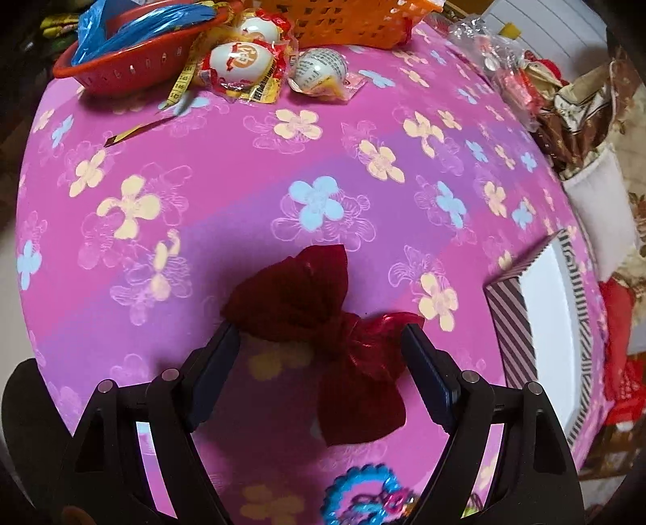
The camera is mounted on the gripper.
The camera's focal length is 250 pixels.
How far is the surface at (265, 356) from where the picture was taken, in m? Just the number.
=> 0.121
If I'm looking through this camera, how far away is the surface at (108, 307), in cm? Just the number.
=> 10.2
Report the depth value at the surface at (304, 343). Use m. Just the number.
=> 0.129
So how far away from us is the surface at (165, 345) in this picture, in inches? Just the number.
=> 4.2
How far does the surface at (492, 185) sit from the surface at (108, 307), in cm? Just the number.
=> 35.7
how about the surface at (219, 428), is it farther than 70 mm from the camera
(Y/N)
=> Y
